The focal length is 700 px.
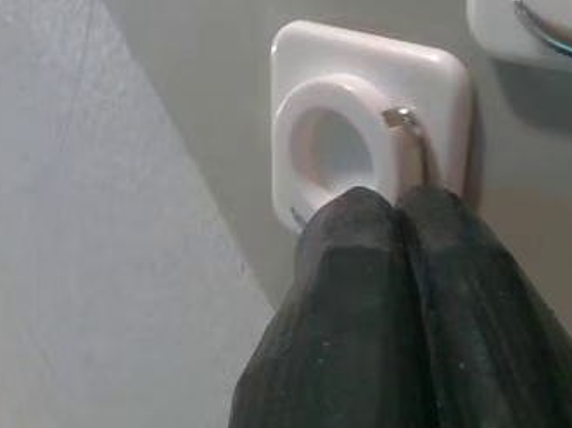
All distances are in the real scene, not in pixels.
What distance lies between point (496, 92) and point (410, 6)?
19 millimetres

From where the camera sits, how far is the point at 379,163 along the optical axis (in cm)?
10.7

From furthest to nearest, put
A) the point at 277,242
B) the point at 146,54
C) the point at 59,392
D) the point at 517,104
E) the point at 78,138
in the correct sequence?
the point at 59,392
the point at 78,138
the point at 146,54
the point at 277,242
the point at 517,104

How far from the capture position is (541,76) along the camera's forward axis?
3.53 inches

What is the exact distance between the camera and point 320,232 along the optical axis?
0.269ft

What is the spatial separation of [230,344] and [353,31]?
101 mm

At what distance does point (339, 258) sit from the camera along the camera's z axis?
2.86 inches

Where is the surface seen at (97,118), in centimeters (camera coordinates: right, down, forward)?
(-5.5, -2.9, 21.1)

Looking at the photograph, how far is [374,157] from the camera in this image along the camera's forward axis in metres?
0.11

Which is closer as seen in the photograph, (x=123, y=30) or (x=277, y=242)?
(x=277, y=242)

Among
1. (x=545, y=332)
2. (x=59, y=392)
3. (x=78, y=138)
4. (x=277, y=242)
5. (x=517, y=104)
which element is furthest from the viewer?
(x=59, y=392)

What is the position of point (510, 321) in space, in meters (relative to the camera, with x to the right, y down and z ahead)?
(0.021, 0.010, 0.064)

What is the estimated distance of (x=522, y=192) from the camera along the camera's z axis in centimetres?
9.9

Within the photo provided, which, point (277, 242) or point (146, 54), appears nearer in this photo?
point (277, 242)

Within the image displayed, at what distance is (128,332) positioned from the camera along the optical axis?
238mm

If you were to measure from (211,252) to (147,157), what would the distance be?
3.4 cm

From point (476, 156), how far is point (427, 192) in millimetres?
20

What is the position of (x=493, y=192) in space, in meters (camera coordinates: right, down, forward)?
(0.031, -0.003, 0.104)

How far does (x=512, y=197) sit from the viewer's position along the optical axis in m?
0.10

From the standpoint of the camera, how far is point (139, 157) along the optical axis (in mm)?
198

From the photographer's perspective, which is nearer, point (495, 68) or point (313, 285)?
point (313, 285)

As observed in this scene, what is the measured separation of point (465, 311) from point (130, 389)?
20.8 cm

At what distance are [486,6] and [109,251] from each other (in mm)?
171
